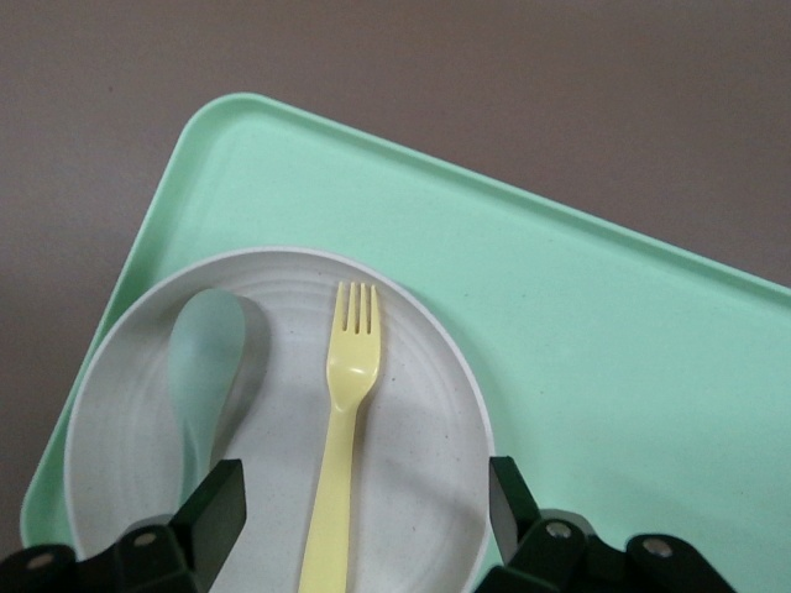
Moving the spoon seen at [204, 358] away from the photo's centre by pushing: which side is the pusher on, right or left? Right
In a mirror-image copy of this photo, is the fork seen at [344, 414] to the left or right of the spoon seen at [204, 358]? Left
